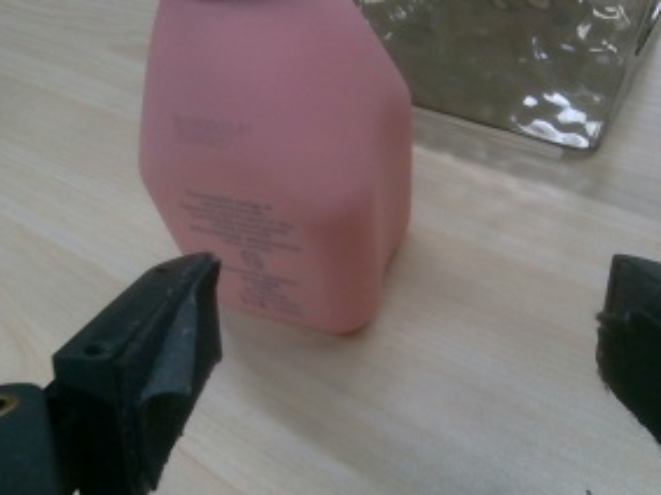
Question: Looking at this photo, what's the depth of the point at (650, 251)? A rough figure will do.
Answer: About 18 centimetres

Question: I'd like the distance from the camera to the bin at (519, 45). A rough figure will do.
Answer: About 20 centimetres

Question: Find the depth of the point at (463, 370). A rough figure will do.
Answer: About 16 centimetres

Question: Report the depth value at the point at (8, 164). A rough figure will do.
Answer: About 28 centimetres

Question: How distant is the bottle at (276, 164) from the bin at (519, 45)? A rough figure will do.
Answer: About 13 centimetres

